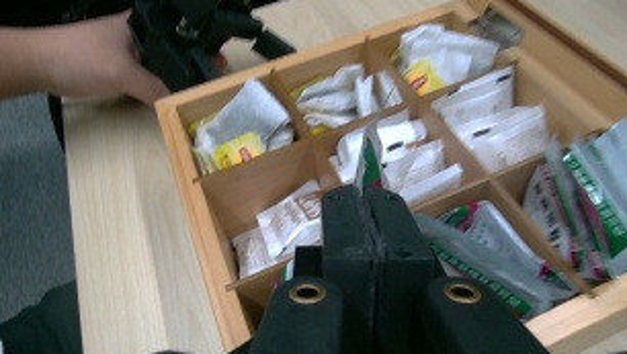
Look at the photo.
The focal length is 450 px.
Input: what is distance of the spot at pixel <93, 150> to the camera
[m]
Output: Maybe 0.375 m.
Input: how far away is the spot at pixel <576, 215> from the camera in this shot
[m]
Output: Its depth is about 0.195 m.
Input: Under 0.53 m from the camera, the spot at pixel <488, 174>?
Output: yes
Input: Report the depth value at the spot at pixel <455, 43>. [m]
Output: That's 0.294 m.
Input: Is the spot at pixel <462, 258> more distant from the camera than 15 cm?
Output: yes
